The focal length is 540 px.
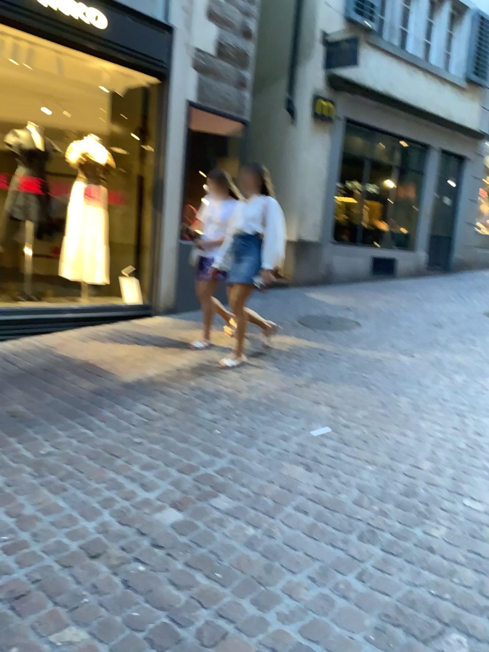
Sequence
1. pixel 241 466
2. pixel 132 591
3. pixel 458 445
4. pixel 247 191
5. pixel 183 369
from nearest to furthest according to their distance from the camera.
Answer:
pixel 132 591
pixel 241 466
pixel 458 445
pixel 183 369
pixel 247 191

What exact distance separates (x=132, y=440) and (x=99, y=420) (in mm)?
355

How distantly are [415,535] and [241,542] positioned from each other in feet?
2.17

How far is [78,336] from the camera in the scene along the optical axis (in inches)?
190

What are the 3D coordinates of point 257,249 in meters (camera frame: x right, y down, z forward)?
(0.11, -0.54, 4.23)

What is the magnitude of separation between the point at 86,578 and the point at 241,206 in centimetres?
310

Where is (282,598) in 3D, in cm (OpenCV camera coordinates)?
(12, 88, 171)

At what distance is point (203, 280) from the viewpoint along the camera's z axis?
4828 millimetres

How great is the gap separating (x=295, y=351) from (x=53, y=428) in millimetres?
2196

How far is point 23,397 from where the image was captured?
134 inches

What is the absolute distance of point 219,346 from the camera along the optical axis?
15.3 ft

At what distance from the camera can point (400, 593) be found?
1.74 meters

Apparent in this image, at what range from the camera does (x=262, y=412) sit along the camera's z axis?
128 inches

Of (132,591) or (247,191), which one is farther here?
(247,191)

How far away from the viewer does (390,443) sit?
9.36 ft

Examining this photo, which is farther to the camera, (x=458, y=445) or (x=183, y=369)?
(x=183, y=369)

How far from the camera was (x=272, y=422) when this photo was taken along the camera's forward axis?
3098 mm

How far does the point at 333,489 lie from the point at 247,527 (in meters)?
0.49

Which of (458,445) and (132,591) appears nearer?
(132,591)

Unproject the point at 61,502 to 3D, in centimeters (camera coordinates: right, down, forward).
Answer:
(-76, 76, 225)

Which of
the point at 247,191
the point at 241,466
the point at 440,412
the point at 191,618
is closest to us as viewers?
the point at 191,618

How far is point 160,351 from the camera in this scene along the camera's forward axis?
14.7ft

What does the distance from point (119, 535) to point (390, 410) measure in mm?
1886
